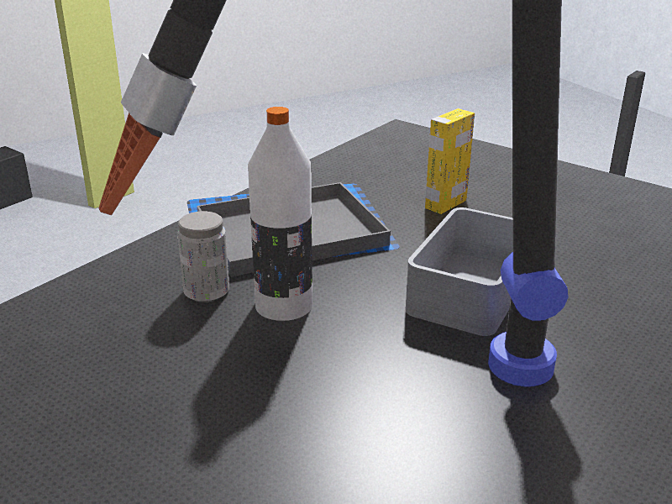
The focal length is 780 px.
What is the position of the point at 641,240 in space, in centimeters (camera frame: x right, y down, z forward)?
(54.4, -2.0, 138.4)

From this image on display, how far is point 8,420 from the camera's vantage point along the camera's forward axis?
96.2 cm

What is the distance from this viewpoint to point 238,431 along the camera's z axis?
94.7 centimetres

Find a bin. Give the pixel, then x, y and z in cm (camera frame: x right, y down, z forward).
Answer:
[464,255], at (22.0, 0.6, 132.7)

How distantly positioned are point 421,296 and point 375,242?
0.745 ft

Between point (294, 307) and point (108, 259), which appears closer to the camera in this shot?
point (294, 307)

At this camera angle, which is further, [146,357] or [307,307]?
[307,307]

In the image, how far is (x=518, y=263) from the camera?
37.89 inches

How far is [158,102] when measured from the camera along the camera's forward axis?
0.827m

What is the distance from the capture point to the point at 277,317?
1.155 meters

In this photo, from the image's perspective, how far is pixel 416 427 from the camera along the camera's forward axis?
955mm

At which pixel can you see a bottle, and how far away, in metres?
[280,221], 1.077 metres

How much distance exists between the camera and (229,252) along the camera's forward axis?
1.332m

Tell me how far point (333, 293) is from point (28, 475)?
1.710ft

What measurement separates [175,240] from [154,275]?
120 mm

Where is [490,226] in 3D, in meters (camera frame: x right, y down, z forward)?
(0.257, -0.042, 1.286)

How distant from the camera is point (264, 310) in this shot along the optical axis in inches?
45.64

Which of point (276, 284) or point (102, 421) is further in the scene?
point (276, 284)

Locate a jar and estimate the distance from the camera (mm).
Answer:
(203,256), 1155 mm

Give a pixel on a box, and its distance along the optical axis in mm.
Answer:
[448,160], 1429 mm

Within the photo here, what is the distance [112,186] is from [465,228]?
0.638 m
